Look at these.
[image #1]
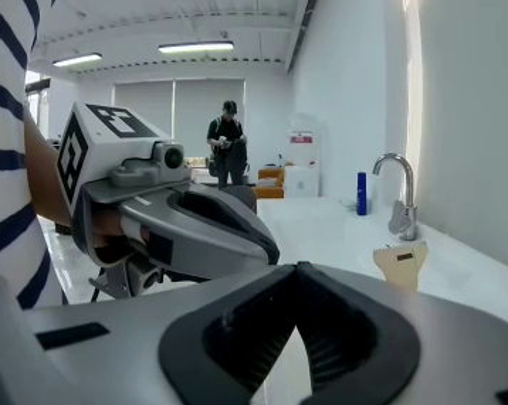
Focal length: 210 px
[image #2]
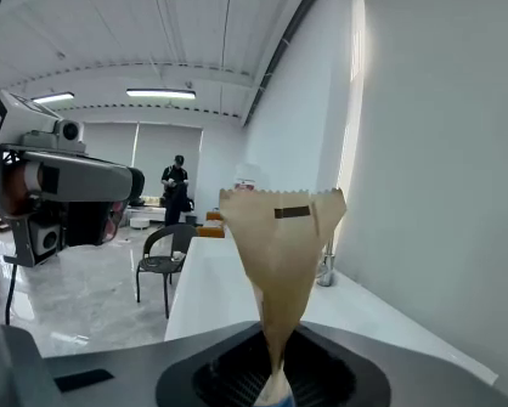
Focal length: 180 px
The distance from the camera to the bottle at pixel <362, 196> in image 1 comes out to 81.4 centimeters.
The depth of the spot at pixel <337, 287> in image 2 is 50.8 centimeters.
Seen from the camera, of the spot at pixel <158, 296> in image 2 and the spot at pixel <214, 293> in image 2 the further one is the spot at pixel <158, 296> in image 2.
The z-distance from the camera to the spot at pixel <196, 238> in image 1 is 12.6 centimeters.
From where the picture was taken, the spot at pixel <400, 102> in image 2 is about 52.8 centimeters away.
